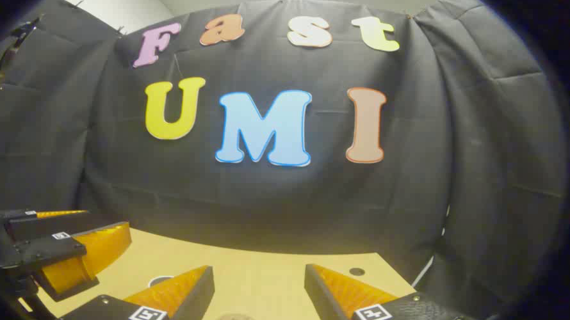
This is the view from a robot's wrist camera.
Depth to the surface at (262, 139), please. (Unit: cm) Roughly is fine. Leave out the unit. 70
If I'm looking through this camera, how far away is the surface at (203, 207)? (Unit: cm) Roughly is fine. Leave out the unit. 72
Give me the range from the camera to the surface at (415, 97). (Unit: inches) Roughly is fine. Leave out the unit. 25
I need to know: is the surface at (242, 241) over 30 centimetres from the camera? Yep
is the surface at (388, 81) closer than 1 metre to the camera Yep
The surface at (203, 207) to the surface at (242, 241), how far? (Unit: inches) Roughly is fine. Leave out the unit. 8
